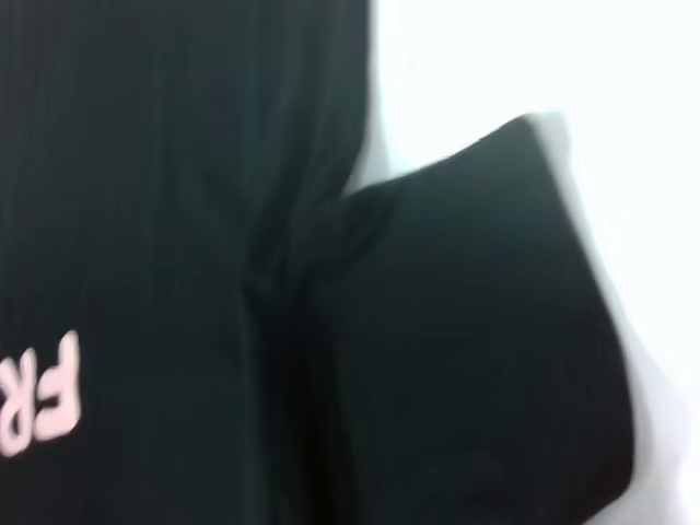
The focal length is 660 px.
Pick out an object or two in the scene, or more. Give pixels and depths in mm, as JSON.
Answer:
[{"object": "lettering", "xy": [44, 395], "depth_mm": 345}, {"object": "sleeve", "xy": [481, 340], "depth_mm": 221}]

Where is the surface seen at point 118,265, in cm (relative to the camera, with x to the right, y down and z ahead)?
(-11.9, 0.0, 33.4)

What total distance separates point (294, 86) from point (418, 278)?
0.110m

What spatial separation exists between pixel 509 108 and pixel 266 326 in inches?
4.99

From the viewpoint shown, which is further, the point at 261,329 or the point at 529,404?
the point at 261,329

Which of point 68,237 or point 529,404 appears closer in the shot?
point 529,404

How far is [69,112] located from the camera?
390 millimetres

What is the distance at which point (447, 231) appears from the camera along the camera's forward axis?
236 millimetres

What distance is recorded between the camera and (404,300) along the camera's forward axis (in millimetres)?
240

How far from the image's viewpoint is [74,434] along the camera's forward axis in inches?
12.80

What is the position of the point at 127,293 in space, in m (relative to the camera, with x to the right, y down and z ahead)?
(-0.112, 0.014, 0.325)

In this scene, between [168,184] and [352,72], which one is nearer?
[352,72]

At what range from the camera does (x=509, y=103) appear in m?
0.231

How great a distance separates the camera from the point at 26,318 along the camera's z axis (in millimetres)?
368

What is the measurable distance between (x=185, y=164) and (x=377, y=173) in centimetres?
11.1

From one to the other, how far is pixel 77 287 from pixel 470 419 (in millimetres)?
229

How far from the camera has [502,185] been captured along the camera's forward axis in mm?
227

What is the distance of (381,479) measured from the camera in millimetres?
231
